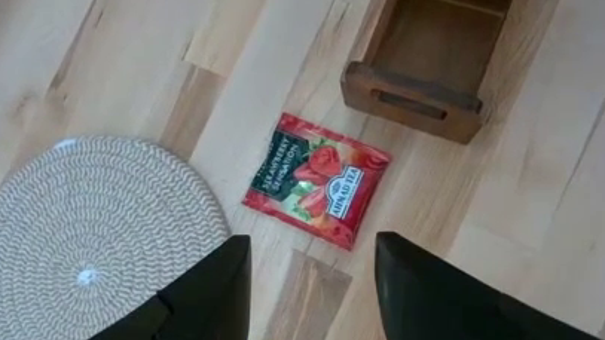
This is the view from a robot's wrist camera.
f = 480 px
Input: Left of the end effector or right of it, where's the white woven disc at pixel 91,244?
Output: left
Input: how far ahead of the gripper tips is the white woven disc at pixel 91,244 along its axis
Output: 193 millimetres
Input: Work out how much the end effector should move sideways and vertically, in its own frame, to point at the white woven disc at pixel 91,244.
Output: left by 133 millimetres and down by 101 millimetres
